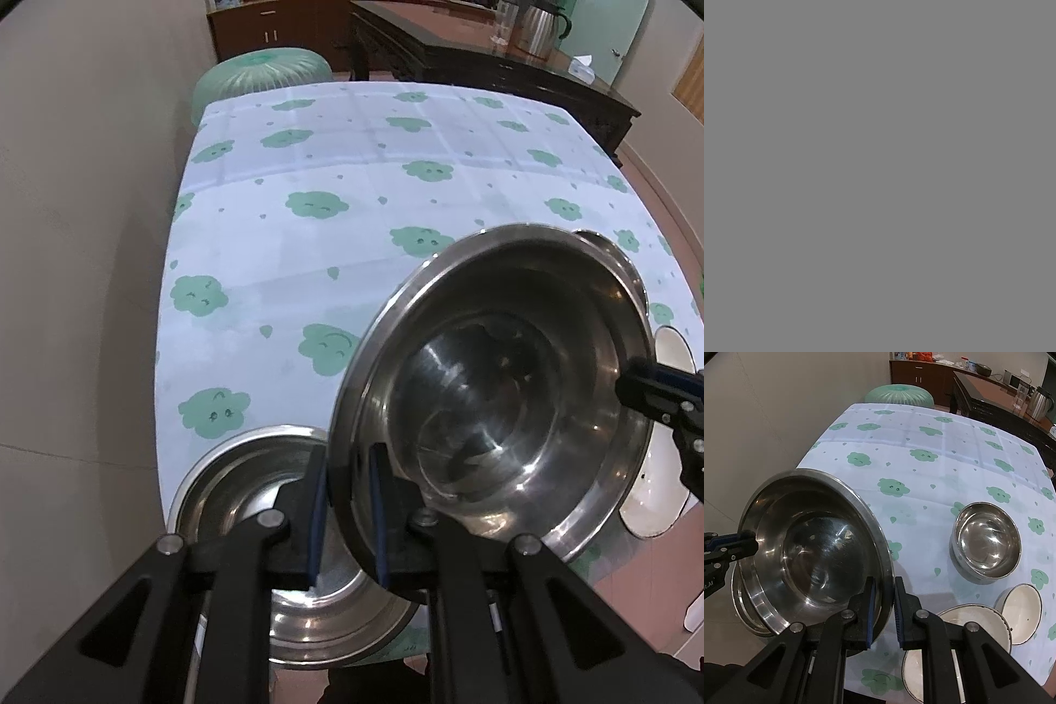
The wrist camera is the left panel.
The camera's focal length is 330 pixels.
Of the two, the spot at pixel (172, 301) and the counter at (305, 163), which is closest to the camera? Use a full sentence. For the spot at pixel (172, 301) versus the counter at (305, 163), closer to the camera is the spot at pixel (172, 301).
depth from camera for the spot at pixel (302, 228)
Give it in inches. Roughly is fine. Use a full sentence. The spot at pixel (302, 228) appears at a camera distance of 13 in.
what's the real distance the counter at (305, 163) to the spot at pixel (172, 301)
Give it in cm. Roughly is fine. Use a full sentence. Between the counter at (305, 163) and the spot at pixel (172, 301), the distance is 24 cm.
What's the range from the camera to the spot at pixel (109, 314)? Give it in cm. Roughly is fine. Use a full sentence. In this image, the depth of the spot at pixel (109, 314) is roughly 54 cm.
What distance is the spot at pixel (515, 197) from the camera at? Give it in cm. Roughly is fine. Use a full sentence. The z-distance from the camera to the spot at pixel (515, 197) is 37 cm.
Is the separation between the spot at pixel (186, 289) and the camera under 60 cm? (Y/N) Y
